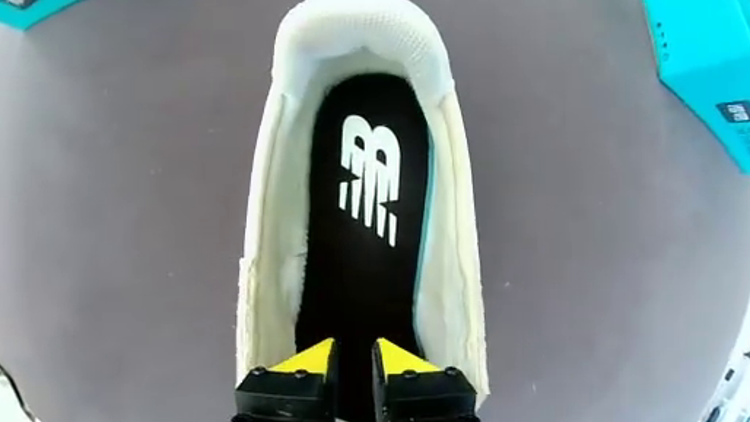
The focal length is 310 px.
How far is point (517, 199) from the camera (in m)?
0.18
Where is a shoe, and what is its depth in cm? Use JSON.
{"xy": [359, 256], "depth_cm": 14.0}
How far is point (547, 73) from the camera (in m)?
0.17
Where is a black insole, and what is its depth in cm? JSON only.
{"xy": [369, 156], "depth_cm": 13.8}
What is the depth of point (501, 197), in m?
0.18
